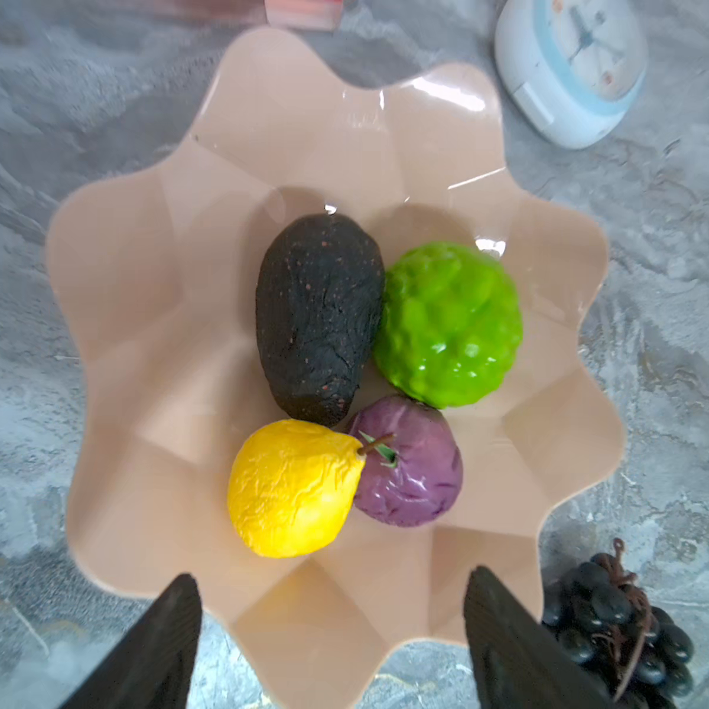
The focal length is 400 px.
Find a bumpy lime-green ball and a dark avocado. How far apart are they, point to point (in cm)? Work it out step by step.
Bumpy lime-green ball: pixel (447, 338), depth: about 16.2 cm
Dark avocado: pixel (321, 267), depth: about 15.8 cm
Gap in the image plane: about 5.7 cm
Depth gap = 16.2 - 15.8 = 0.4 cm
Total distance = sqrt(gap in the image plane^2 + depth gap^2) = sqrt(5.7^2 + 0.4^2) = 5.7 cm
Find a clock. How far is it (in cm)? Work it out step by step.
Location: (569, 48)
Opposite edges: (500, 74), (644, 74)
Size in the image = 644 - 500 = 144 px
Actual size: about 9.8 cm
Distance from the camera = focal length * actual size / size in the image = 400 * 9.8 / 144 = 27.2 cm
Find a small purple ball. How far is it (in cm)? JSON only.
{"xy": [408, 493], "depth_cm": 16.7}
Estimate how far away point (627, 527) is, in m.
0.293
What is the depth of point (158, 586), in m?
0.136
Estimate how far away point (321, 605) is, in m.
0.170
